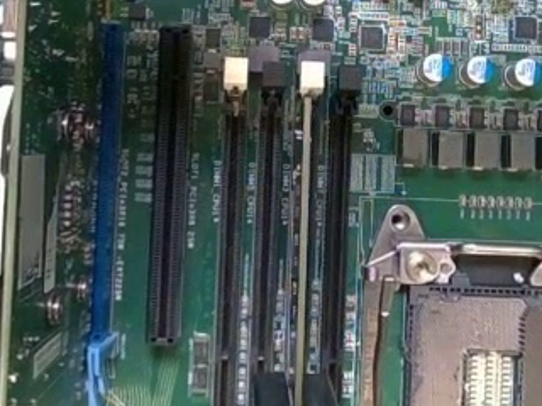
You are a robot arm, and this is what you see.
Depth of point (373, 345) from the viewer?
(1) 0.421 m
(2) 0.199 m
(2)
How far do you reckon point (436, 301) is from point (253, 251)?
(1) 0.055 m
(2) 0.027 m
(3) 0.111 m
(1)
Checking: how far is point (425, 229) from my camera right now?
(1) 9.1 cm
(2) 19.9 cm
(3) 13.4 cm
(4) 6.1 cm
(2)
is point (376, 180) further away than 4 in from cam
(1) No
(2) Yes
(2)
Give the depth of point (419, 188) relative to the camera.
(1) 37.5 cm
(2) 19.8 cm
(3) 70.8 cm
(2)
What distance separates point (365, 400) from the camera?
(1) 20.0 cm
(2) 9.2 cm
(1)
